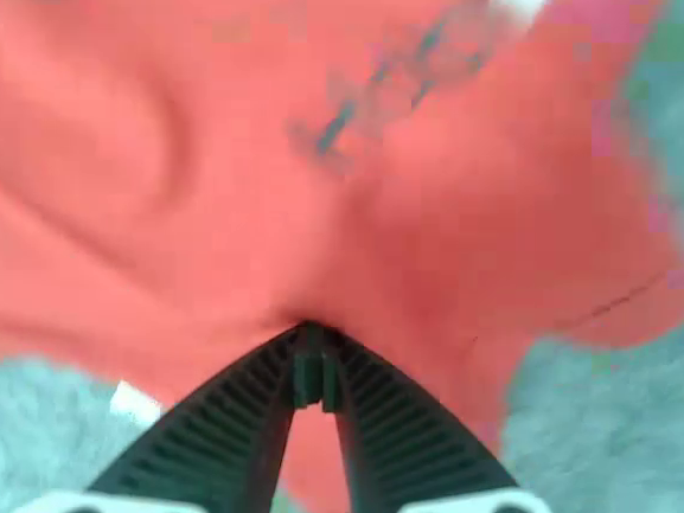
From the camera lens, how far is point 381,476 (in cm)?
8.4

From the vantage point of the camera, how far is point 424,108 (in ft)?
0.44

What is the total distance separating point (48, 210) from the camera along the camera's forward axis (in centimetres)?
14.1

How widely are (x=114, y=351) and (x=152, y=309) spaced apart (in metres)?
0.02

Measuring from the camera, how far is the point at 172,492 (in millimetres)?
80

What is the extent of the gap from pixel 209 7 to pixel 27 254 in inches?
3.14

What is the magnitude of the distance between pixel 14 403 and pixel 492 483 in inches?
5.86

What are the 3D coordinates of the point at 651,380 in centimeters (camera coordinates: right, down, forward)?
(9.6, 3.9, 16.5)

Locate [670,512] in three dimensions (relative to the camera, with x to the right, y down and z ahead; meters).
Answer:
(0.114, 0.089, 0.183)

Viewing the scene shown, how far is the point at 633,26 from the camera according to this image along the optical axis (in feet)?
0.42

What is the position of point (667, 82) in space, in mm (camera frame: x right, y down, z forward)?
(82, -44, 133)

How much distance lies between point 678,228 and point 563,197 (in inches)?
1.36

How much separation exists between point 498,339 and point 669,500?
0.297 feet

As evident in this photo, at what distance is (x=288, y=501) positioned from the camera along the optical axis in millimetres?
178

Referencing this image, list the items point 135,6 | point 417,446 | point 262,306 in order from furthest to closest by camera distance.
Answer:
1. point 262,306
2. point 135,6
3. point 417,446

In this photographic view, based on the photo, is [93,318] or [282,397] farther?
[93,318]

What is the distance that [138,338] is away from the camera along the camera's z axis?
15.6 centimetres

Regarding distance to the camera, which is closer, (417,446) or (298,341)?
(417,446)

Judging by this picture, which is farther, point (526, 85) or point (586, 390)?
point (586, 390)

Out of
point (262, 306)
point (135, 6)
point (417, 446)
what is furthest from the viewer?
point (262, 306)

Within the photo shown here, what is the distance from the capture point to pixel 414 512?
74mm

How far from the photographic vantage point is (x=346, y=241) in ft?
0.47
